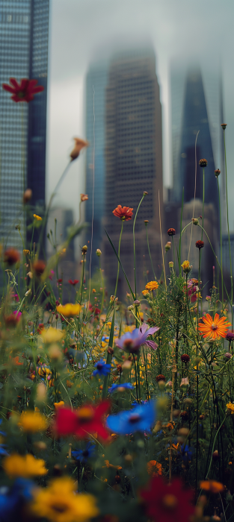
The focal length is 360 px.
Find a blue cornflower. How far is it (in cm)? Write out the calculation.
Location: (133, 419)
Edge pixels: (108, 427), (155, 412)
Span in pixels = √((155 - 108)² + (427 - 412)²) = 49 px
Physical span ≈ 4.9 cm
Distance = focal length · physical span / span in pixels = 360 · 4.9 / 49 = 36.0 cm
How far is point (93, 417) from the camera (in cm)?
31.6
